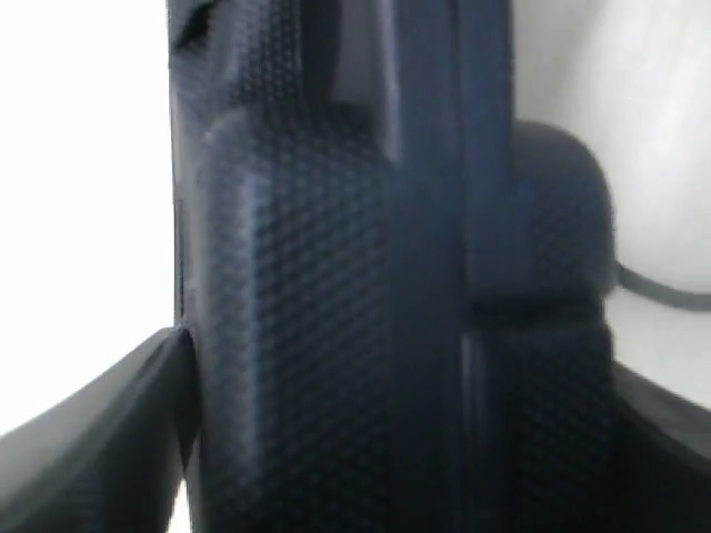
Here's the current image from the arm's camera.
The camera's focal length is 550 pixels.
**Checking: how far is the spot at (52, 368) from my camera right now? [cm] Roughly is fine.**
37

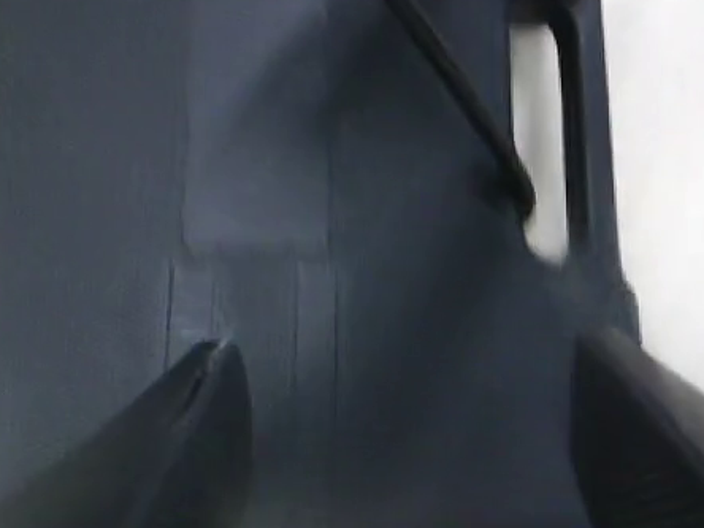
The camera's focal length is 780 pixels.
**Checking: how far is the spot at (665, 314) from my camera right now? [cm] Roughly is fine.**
32

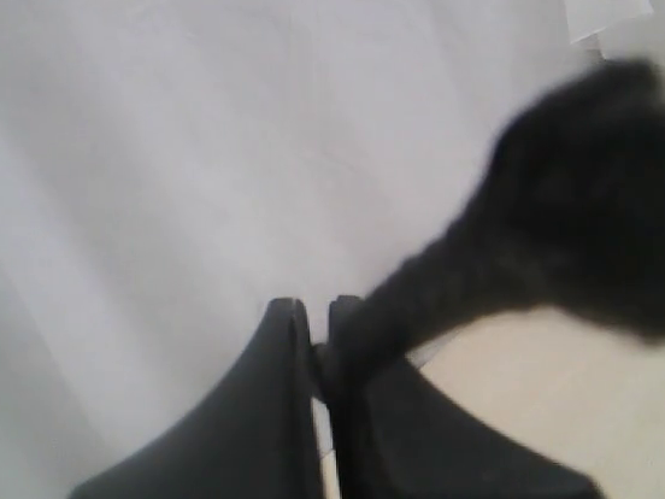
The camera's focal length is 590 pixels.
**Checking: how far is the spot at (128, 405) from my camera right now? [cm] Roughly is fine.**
56

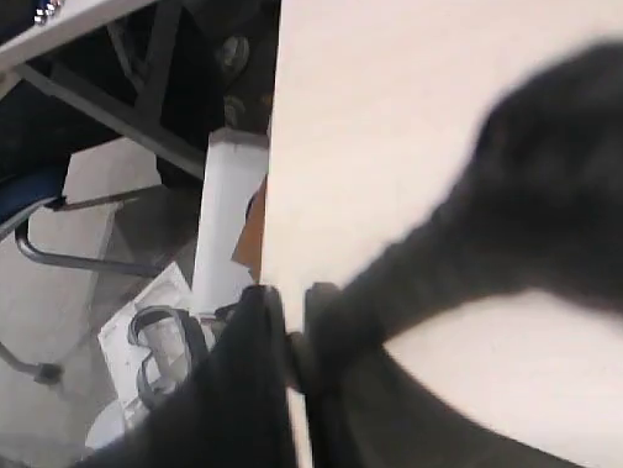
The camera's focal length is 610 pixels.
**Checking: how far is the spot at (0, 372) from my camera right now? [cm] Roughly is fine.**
194

